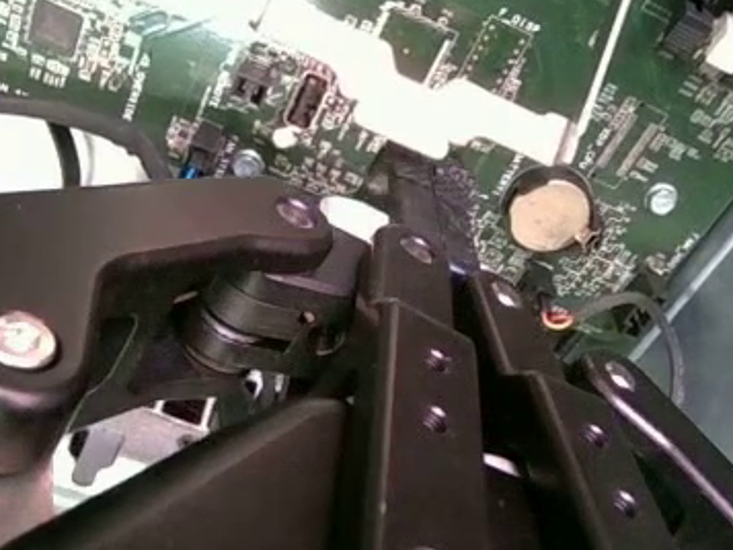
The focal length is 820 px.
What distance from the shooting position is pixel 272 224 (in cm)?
11.0

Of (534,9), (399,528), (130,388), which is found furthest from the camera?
(534,9)

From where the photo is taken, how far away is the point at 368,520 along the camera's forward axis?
0.07m

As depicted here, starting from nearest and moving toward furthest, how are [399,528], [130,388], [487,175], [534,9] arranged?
1. [399,528]
2. [130,388]
3. [534,9]
4. [487,175]

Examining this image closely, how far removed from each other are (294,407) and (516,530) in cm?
2.6

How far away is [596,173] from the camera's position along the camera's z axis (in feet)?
0.65

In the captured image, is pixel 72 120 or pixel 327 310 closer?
pixel 327 310

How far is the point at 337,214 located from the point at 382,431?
0.07m

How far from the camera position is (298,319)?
0.11 metres

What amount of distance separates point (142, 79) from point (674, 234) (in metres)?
0.14

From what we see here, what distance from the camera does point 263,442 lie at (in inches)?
3.12

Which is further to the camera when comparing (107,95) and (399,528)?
(107,95)

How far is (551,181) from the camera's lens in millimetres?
192

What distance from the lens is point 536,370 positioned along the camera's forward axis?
11.1 cm

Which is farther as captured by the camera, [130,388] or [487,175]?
[487,175]

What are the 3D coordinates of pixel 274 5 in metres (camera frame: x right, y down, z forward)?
(-0.015, -0.044, 0.133)

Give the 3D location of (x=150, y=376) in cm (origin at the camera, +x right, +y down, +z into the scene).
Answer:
(-2.7, 1.3, 10.3)

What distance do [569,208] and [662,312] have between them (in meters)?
0.03

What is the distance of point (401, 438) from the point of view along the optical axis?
7.8 centimetres

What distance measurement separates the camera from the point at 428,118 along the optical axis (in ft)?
0.45

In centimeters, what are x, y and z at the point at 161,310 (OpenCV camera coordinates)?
(-2.5, 0.4, 10.0)

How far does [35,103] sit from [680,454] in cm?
15.2
